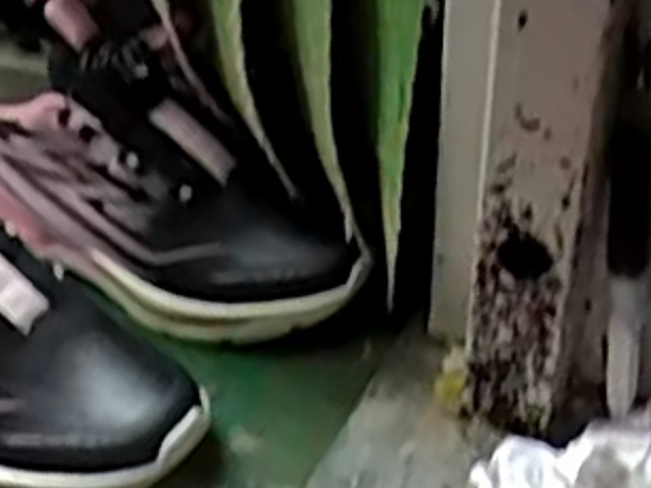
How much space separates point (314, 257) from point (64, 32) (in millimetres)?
156

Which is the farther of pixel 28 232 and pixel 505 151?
pixel 28 232

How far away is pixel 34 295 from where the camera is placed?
1.674ft

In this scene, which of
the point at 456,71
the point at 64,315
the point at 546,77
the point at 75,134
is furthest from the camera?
the point at 75,134

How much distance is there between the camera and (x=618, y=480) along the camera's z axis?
460mm

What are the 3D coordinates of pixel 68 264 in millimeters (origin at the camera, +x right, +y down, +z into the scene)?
(-129, 10, 611)

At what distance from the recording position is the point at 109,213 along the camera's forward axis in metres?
0.588

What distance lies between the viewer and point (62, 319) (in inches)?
20.24

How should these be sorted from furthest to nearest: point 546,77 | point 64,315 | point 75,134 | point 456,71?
point 75,134, point 64,315, point 456,71, point 546,77

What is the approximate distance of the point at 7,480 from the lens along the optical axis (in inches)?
19.72

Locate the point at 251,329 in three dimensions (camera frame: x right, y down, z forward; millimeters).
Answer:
(-35, 41, 577)

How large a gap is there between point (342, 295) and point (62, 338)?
0.136 meters

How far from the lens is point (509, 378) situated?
493 mm

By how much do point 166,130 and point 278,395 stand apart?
0.137m

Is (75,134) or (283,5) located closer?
(283,5)

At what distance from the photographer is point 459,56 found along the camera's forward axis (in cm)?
44.9

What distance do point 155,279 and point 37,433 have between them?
11.2 centimetres

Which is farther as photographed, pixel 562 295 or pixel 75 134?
pixel 75 134

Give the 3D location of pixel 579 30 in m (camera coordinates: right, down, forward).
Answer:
(0.083, -0.069, 0.390)

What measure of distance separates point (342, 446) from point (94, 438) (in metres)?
0.102

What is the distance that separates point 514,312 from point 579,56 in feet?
0.384

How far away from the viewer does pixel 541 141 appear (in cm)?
41.9

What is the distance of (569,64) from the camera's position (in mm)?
400
